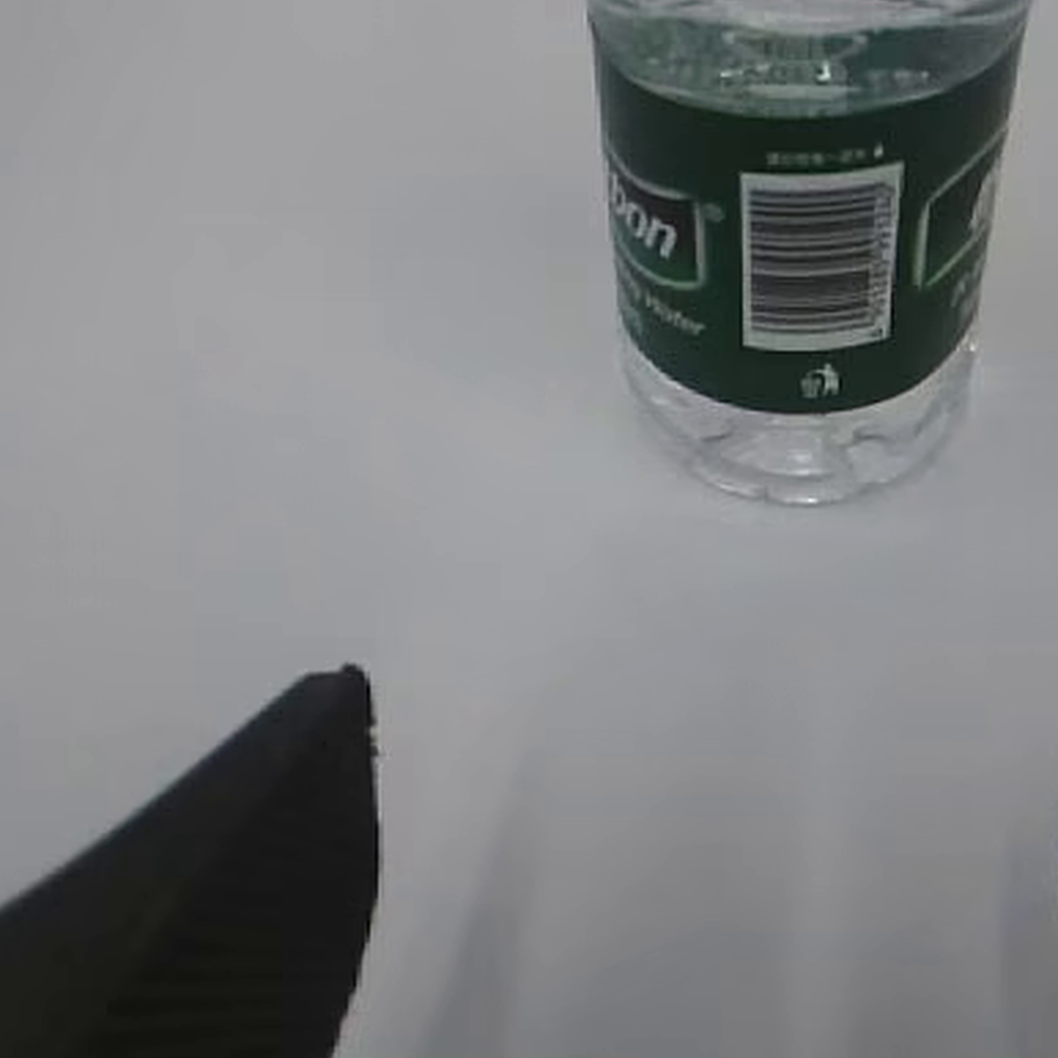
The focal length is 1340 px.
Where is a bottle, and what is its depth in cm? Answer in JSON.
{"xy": [804, 154], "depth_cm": 17.0}
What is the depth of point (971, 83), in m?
0.173
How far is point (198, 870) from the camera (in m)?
0.083
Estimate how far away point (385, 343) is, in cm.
25.4
